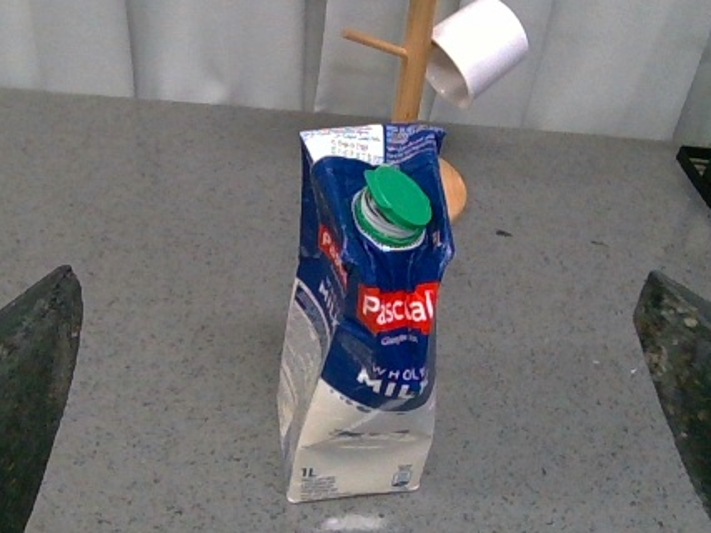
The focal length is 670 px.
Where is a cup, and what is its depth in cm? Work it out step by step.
Location: (480, 42)
Edges: (430, 84), (512, 13)
Span in the image = √((512 - 430)² + (84 - 13)²) = 108 px
Actual span ≈ 8.7 cm
Distance = focal length × actual span / span in the image = 670 × 8.7 / 108 = 54.0 cm
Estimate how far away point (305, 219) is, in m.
0.328
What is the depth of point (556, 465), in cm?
38.9
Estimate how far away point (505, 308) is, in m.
0.494
